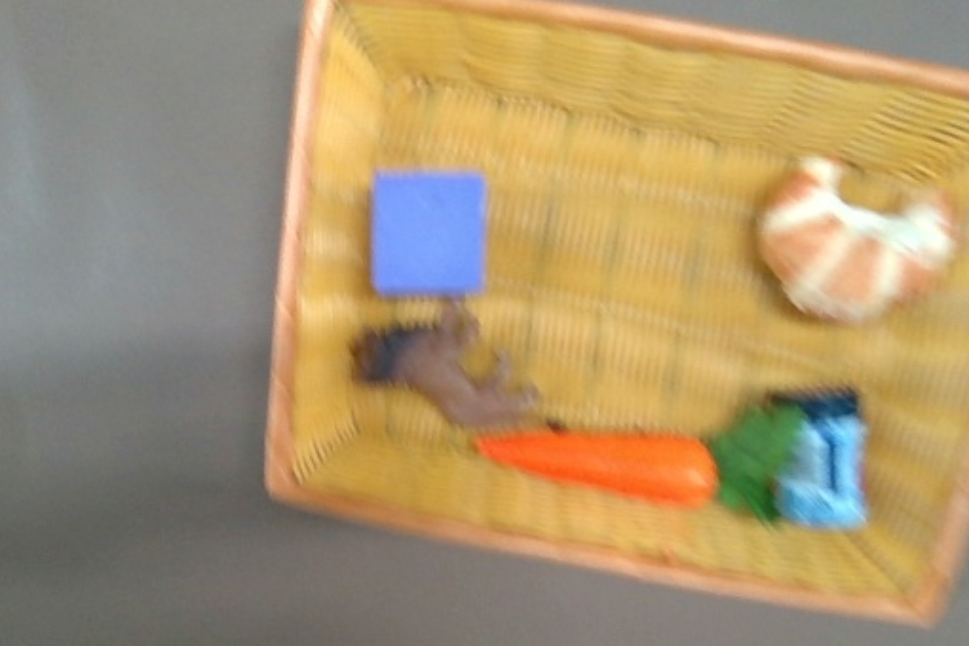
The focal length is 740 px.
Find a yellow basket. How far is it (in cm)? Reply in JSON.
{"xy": [629, 139], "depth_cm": 43.3}
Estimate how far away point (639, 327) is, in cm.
45.6
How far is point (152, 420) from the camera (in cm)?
48.8
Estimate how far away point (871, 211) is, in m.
0.424
